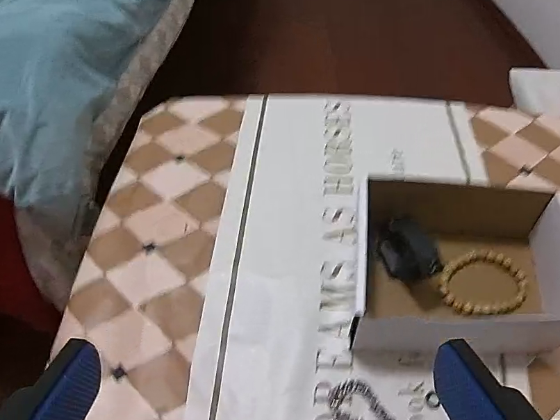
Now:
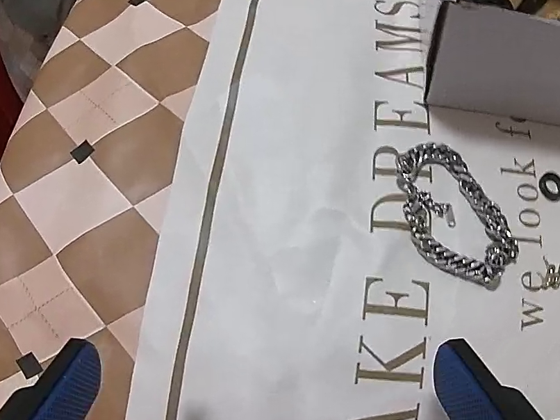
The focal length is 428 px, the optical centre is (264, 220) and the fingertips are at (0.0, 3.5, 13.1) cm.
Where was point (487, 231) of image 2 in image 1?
out of view
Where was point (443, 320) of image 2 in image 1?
out of view
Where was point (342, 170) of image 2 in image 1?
[294, 399]
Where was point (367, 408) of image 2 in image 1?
out of view
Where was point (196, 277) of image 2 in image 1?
out of view
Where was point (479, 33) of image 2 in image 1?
[379, 327]
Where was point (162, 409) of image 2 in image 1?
out of view
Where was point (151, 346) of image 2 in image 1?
out of view
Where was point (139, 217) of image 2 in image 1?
out of view
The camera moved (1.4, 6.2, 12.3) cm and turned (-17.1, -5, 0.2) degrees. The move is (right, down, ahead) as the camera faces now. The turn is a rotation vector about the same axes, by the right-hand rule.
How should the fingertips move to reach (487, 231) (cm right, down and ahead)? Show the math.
Match in image 1: out of view, so can't triangulate
Depth by eye ≈ 17.0 cm
Right of the camera ≈ 9.8 cm
Down from the camera ≈ 0.5 cm
From the fingertips = (right, down, depth) − fingertips = (9.8, 0.5, 17.0) − (0.0, 3.5, 13.1) = (9.8, -3.0, 3.9) cm
Would closing now pinch that exact spot? no
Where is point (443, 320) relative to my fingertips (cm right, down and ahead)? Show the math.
Match in image 1: out of view, so can't triangulate
Depth by eye ≈ 16.1 cm
Right of the camera ≈ 7.3 cm
Down from the camera ≈ 4.1 cm
From the fingertips = (right, down, depth) − fingertips = (7.3, 4.1, 16.1) − (0.0, 3.5, 13.1) = (7.3, 0.6, 3.0) cm
Would closing now pinch that exact spot? no
